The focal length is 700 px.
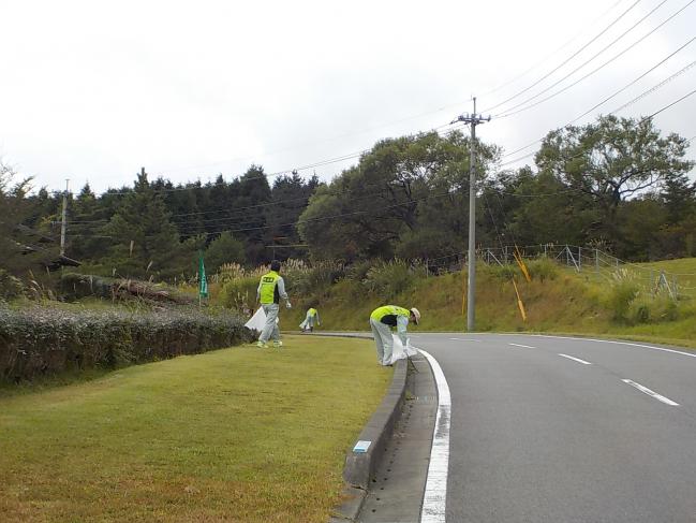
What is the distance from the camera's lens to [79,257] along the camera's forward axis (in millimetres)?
64669

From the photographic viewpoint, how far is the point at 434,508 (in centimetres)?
496

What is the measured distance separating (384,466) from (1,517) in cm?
318

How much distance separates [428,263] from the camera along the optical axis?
1982 inches

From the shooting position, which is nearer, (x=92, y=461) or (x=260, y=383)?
(x=92, y=461)

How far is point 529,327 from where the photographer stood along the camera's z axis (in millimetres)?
37476

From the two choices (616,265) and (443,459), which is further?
(616,265)

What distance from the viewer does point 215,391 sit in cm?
841

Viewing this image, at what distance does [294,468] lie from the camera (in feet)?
17.7

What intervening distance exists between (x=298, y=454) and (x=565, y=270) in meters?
37.4

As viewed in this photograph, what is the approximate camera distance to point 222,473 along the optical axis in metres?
5.15

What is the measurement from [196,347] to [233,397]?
624 centimetres

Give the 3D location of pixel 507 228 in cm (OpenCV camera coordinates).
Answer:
(1215, -253, 5304)

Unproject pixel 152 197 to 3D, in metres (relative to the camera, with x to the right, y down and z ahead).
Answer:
(-15.75, -5.19, 56.27)

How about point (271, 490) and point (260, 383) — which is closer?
point (271, 490)

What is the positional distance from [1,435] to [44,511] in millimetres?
1892

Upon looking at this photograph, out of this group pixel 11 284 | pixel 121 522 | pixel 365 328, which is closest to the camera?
pixel 121 522

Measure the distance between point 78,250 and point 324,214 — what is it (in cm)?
2636

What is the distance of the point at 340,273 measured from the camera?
5528cm

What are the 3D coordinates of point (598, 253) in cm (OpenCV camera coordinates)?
(1537, -46, 4273)

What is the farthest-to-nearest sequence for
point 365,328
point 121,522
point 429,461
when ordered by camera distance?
1. point 365,328
2. point 429,461
3. point 121,522

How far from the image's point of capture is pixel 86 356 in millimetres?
9622

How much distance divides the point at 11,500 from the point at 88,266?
48.6 metres
